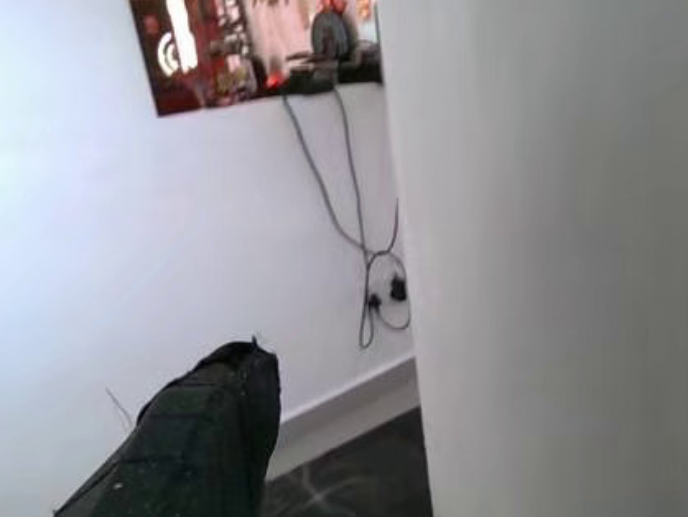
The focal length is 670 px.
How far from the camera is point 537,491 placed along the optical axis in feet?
0.180

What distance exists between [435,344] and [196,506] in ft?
0.099

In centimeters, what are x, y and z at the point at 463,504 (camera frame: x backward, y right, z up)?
(-6.1, 1.1, -2.3)

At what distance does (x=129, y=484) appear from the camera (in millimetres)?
67

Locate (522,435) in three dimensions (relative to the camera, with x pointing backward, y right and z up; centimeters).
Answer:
(-5.4, 1.5, -1.5)

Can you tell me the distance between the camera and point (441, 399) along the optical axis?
6.0 centimetres

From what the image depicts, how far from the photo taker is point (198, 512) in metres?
0.068

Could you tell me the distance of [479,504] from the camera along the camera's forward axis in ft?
0.194

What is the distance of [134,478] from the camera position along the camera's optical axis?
2.68 inches

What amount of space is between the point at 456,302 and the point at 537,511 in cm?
2.0

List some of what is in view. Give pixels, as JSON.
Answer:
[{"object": "leg", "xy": [622, 321]}]

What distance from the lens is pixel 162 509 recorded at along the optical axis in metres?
0.064

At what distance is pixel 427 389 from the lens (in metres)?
0.062
